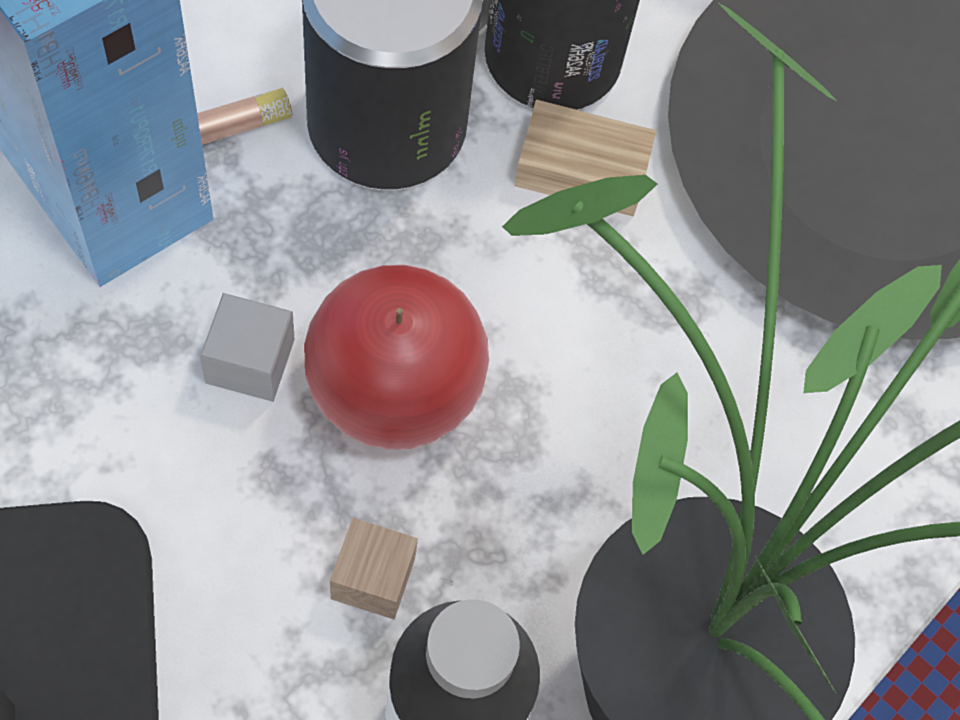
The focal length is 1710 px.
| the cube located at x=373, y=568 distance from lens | 26.8 inches |
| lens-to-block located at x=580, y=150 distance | 30.3 inches |
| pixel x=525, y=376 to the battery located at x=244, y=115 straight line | 6.9 inches |
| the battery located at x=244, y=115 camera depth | 30.5 inches |
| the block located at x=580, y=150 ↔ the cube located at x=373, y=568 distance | 8.5 inches |
